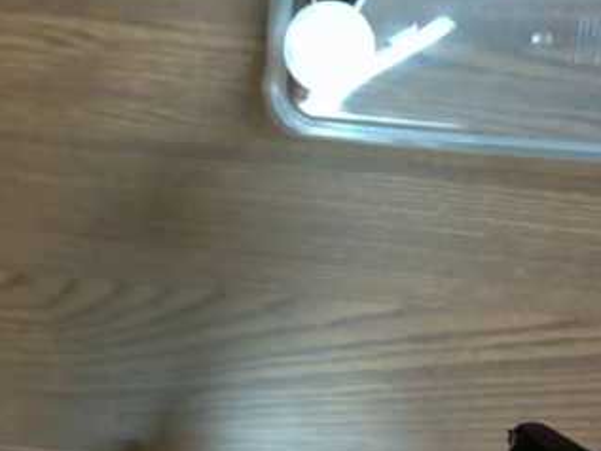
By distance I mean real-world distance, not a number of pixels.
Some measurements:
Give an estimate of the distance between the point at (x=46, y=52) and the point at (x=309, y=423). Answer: Looks like 290 millimeters.
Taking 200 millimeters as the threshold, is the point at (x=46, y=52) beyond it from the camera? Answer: Yes.
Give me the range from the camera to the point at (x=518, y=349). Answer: Estimated at 409 millimeters.
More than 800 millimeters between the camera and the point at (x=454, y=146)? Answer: No.
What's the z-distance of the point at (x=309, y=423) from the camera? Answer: About 409 millimeters.
